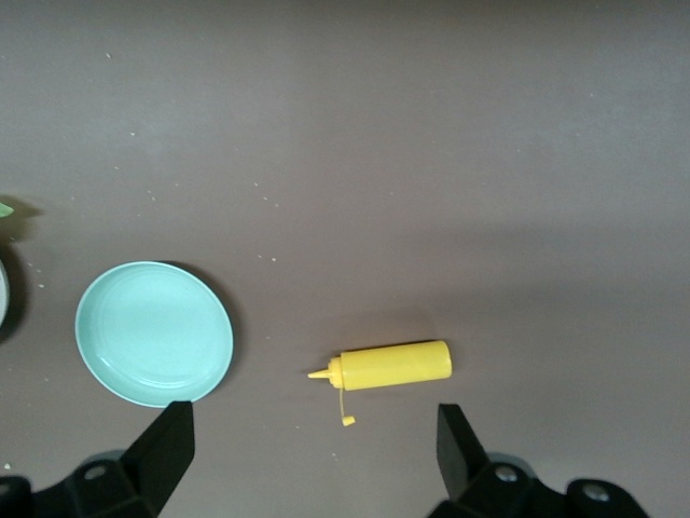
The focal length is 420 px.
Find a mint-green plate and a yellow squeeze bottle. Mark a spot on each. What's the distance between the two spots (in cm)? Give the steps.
Mint-green plate: pixel (154, 331), depth ≈ 54.6 cm
Yellow squeeze bottle: pixel (389, 366), depth ≈ 51.9 cm
Difference in the image plane ≈ 30.8 cm
Depth difference = 54.6 - 51.9 = 2.7 cm
Straight-line distance = √(difference in the image plane² + depth difference²) = √(30.8² + 2.7²) = 30.9 cm
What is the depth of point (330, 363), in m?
0.534
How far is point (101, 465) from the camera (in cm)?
10.9
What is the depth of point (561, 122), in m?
0.496
